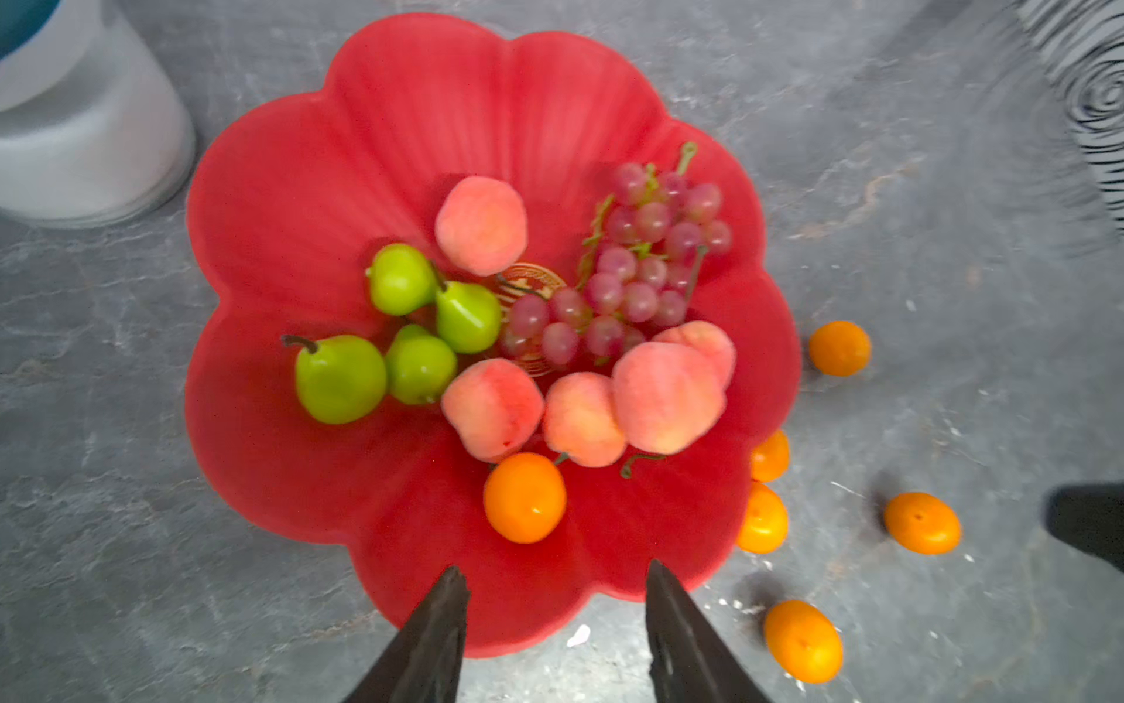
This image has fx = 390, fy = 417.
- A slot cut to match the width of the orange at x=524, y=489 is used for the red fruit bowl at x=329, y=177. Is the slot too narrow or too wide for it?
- Too narrow.
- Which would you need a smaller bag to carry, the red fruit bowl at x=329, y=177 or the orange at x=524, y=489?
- The orange.
